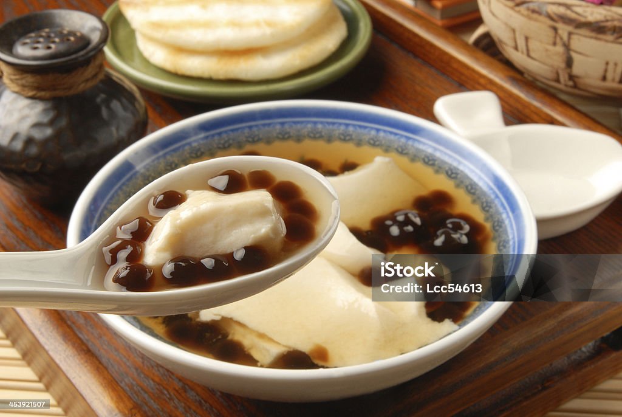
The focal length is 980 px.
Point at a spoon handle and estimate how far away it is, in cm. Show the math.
Position in the image: (469, 112)
Edges: (434, 110), (502, 114)
Span in the image = √((502 − 434)² + (114 − 110)²) = 68 px
Actual span ≈ 2.6 cm
Distance from the camera = focal length × actual span ÷ span in the image = 980 × 2.6 ÷ 68 = 37.5 cm
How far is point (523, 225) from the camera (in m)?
0.298
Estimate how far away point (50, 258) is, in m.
0.256
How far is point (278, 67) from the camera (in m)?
0.398
